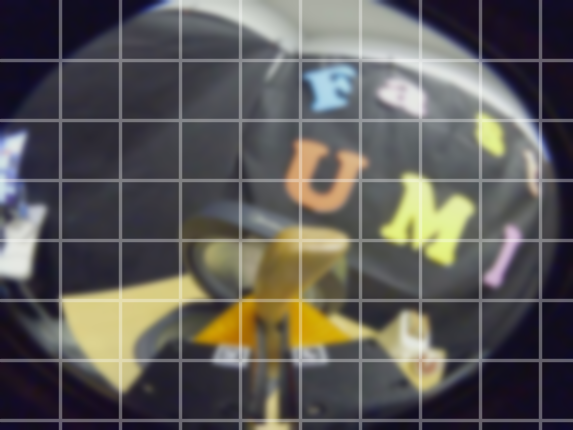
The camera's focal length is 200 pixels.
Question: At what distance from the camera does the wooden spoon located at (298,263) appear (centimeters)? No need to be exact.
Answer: 8cm

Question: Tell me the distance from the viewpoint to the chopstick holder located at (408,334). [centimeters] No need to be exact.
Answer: 36cm

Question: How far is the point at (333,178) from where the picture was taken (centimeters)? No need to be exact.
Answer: 75cm

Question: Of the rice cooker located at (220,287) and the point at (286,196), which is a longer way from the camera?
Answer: the point at (286,196)

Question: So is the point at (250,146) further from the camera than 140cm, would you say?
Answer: no

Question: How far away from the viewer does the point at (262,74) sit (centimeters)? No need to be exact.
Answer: 69cm

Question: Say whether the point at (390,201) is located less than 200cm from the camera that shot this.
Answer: yes

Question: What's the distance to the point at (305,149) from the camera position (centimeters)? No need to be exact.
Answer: 77cm

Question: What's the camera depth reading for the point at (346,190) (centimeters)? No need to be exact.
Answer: 74cm

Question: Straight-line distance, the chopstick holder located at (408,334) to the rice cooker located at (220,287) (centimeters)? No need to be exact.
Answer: 54cm

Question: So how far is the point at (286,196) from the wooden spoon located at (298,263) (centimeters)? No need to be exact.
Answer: 75cm

